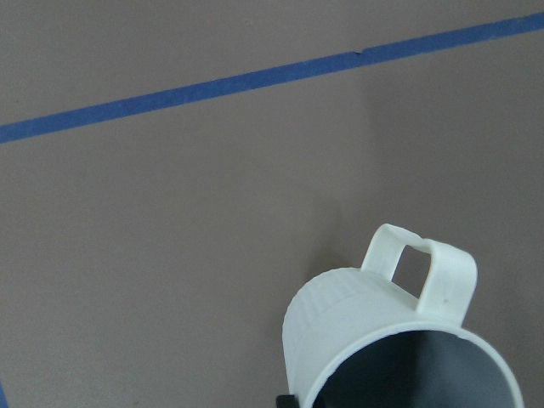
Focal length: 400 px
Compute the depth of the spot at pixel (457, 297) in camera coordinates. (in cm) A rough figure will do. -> 17 centimeters
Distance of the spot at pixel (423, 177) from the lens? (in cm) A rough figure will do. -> 25 centimeters
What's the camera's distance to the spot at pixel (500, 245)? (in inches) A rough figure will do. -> 10 inches
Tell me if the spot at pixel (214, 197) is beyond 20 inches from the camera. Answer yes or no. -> no
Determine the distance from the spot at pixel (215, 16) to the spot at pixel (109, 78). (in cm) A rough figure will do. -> 7 centimeters
